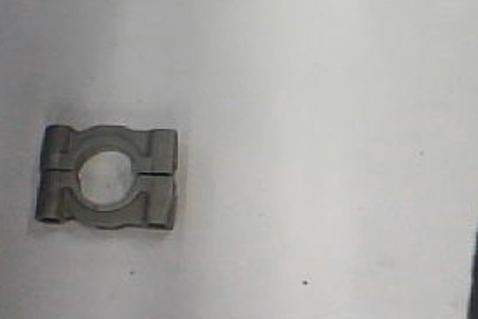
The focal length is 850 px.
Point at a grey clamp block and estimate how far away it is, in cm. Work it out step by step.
Pixel: (149, 204)
Opposite edges: (40, 174), (173, 179)
Size in pixels = sqrt((173 - 40)^2 + (179 - 174)^2) = 133 px
Physical size ≈ 5.2 cm
Depth = focal length * physical size / size in pixels = 850 * 5.2 / 133 = 33.2 cm
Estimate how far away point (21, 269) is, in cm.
32.8
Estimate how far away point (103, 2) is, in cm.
37.6
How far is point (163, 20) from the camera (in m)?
0.371
